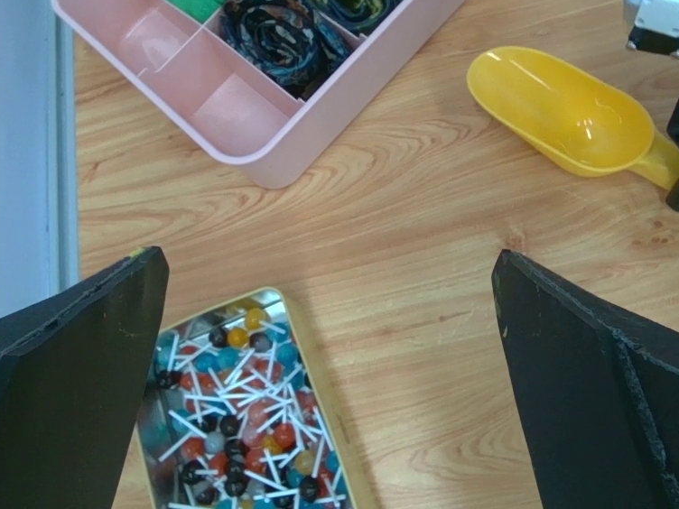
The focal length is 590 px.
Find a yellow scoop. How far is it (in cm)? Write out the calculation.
Position in the image: (579, 119)
Opposite edges: (554, 162), (597, 79)
Apparent span = √((597 - 554)² + (162 - 79)²) = 93 px
Actual span ≈ 6.0 cm
Depth = focal length × actual span / apparent span = 590 × 6.0 / 93 = 38.1 cm
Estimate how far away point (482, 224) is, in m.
0.406
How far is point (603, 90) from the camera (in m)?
0.376
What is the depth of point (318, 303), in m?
0.411
